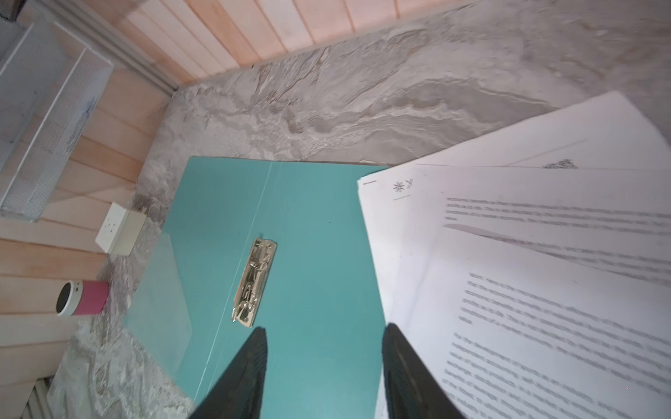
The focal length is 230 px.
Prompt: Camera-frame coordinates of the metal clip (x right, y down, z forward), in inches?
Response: (-3.1, 2.9, 11.7)

